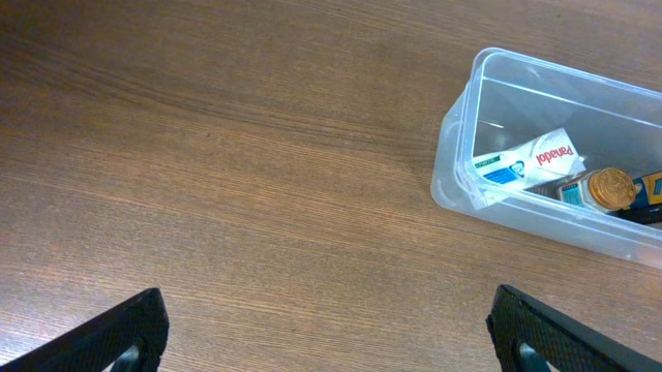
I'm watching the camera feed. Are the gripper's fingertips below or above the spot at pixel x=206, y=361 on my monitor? In the photo, the gripper's fingertips are above the spot at pixel x=206, y=361.
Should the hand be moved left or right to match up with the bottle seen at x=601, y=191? With respect to the fingers, the bottle seen at x=601, y=191 is located on the right.
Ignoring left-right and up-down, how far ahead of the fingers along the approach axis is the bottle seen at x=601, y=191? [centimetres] In the gripper's forward direction, the gap from the tips to the bottle seen at x=601, y=191 measures 20.7cm.
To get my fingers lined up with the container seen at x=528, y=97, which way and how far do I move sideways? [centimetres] Seen from the wrist camera, the container seen at x=528, y=97 is offset from the fingertips by 19.2cm right.
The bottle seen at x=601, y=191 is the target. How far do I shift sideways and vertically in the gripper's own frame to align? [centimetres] The sideways and vertical offset from the gripper's axis to the bottle seen at x=601, y=191 is 25.3cm right and 6.9cm down.
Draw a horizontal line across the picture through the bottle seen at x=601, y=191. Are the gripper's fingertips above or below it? The gripper's fingertips appear below the bottle seen at x=601, y=191 in the picture.
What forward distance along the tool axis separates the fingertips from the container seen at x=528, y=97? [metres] The forward distance from the fingertips along the tool axis to the container seen at x=528, y=97 is 0.260m.
